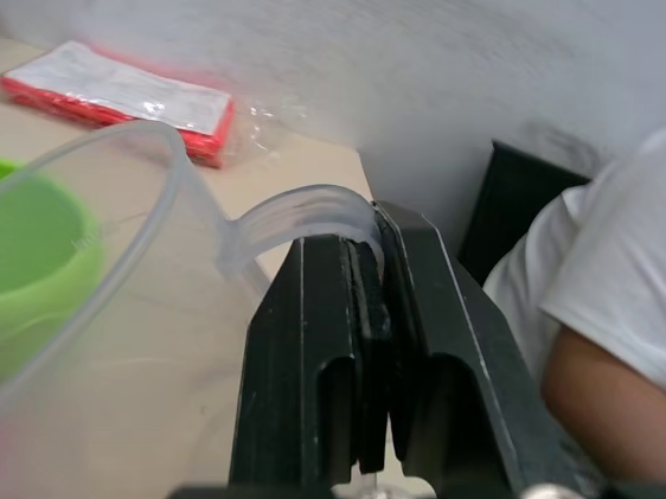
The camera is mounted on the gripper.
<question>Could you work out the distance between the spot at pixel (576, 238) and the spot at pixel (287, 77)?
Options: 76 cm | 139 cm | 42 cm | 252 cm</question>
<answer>42 cm</answer>
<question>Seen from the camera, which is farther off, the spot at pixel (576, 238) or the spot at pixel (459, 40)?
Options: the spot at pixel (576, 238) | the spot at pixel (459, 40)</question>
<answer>the spot at pixel (459, 40)</answer>
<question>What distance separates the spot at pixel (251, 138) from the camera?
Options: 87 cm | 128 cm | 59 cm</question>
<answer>59 cm</answer>
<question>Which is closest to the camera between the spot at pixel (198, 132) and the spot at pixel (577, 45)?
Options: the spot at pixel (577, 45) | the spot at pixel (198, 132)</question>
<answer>the spot at pixel (198, 132)</answer>
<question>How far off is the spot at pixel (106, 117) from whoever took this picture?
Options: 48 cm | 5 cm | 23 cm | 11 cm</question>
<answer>48 cm</answer>
